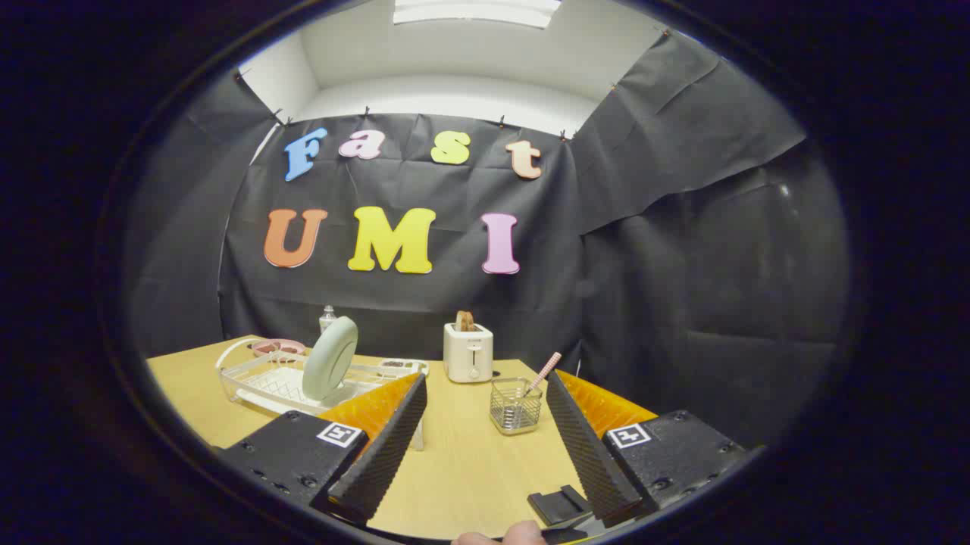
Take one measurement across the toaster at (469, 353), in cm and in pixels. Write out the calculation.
Physical span ≈ 13.4 cm
Edge pixels: (443, 353), (492, 353)
Span in the image = 492 - 443 = 49 px
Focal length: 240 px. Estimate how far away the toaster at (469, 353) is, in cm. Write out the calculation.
Depth = focal length × physical span / span in the image = 240 × 13.4 / 49 = 65.6 cm
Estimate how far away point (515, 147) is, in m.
1.187
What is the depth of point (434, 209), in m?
1.027
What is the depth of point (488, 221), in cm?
108.4
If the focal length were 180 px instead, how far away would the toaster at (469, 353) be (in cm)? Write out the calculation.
Depth = focal length × physical span / span in the image = 180 × 13.4 / 49 = 49.2 cm
